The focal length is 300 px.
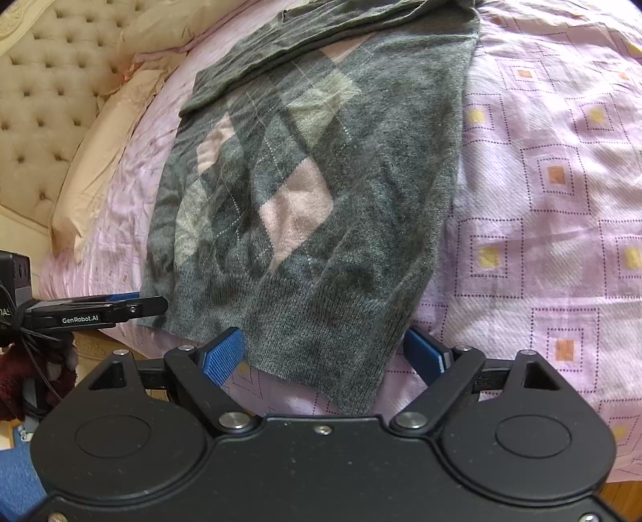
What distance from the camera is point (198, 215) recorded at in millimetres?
268

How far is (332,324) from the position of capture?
0.163 metres

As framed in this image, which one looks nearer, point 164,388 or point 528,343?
point 164,388

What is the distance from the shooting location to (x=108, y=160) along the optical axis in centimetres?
65.9

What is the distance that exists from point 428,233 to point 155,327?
272mm

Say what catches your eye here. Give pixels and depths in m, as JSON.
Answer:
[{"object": "cream pillow", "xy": [92, 169], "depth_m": 0.631}]

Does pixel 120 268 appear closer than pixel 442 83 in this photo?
No

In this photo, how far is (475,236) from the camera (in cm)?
13.5

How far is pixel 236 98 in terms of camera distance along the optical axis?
1.033 feet

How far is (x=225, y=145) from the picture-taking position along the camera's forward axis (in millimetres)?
276

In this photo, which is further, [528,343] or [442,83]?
[442,83]

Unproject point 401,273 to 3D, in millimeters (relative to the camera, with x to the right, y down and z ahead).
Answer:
(39, 5, 152)

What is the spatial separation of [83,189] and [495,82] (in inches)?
36.14

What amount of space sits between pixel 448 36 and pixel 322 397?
27.2 cm

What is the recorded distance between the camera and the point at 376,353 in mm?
144

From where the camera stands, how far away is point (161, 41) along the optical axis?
0.698m

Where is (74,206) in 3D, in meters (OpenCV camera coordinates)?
(-0.687, -0.160, 0.595)

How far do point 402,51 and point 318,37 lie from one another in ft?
0.374
